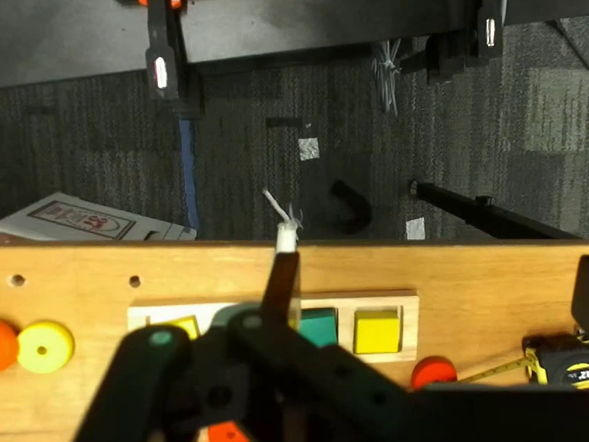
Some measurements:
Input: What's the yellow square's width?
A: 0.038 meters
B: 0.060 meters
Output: A
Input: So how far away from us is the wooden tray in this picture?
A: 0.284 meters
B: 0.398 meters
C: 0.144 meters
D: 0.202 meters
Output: B
